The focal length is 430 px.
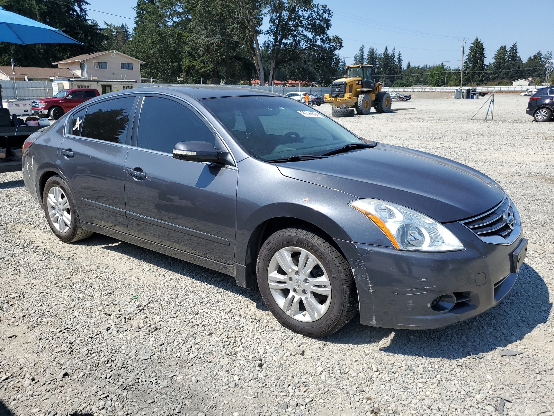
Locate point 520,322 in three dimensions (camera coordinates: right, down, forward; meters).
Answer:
(1.78, 0.84, 3.15)

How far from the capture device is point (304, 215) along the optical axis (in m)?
2.81

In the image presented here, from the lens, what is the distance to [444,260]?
2.52 metres

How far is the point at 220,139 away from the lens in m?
3.38

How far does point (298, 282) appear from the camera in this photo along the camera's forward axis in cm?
293

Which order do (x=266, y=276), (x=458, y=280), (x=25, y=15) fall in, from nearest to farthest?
1. (x=458, y=280)
2. (x=266, y=276)
3. (x=25, y=15)

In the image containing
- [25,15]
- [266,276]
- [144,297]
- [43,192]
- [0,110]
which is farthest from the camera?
[25,15]

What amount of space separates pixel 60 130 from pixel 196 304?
107 inches

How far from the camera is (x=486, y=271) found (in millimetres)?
2643

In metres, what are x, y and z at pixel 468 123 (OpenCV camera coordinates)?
(9.00, -3.95, 20.28)

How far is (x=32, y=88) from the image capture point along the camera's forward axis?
4372 cm

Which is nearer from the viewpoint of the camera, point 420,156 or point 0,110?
point 420,156

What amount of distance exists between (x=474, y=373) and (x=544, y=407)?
1.29 ft

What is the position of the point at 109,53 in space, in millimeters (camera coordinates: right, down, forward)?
(-22749, -21052, 58906)

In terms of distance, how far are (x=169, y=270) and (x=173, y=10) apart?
72.3 meters

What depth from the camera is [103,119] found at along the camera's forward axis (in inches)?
172

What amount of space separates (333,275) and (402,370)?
28.0 inches

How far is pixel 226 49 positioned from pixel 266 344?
6353cm

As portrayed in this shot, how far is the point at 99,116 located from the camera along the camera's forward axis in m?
4.43

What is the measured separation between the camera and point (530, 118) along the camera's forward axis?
22.2 meters

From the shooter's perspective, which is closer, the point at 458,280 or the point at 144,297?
the point at 458,280

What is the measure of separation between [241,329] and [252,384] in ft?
2.08

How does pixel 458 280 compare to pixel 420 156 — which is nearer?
pixel 458 280
